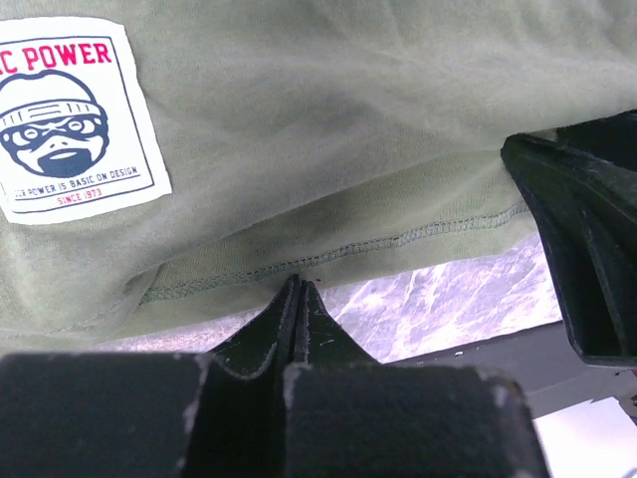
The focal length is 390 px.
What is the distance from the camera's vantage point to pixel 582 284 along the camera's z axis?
12.8 cm

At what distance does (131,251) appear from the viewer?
0.111m

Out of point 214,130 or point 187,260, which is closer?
point 214,130

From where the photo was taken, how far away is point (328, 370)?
0.033 metres

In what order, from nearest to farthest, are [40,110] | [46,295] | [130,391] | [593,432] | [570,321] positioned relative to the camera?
[130,391] < [40,110] < [46,295] < [570,321] < [593,432]

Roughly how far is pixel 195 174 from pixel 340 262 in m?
0.067

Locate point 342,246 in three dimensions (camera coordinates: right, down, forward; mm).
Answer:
(10, 2, 152)

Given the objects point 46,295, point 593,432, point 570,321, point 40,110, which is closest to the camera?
point 40,110

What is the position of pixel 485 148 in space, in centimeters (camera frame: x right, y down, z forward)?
(6.1, -3.3, 13.9)

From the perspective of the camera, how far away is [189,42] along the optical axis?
94 mm

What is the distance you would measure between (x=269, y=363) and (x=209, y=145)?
0.210 ft

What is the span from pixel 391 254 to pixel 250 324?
0.078 m

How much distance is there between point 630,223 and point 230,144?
109 millimetres

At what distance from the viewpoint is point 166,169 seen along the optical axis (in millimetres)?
105

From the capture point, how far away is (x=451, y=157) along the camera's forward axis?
14.1cm

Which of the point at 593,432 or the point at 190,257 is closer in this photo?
the point at 190,257

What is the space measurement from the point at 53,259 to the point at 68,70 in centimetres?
4.9

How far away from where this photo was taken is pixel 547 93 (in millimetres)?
128

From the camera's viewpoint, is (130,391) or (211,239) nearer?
(130,391)

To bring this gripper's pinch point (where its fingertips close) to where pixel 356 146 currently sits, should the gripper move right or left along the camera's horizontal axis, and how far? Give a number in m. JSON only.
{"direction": "right", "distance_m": 0.018}

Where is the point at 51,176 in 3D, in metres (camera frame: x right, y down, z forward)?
(-0.063, -0.015, 0.091)

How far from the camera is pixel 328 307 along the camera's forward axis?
16.7 cm

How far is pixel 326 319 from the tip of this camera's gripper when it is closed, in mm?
48

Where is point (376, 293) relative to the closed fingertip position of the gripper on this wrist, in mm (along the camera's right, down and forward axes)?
(32, 5, 22)

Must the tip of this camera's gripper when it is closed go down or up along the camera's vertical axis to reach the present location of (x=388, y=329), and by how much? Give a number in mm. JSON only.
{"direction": "down", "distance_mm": 25}

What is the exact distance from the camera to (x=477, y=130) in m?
0.127

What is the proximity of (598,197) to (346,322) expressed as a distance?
0.106m
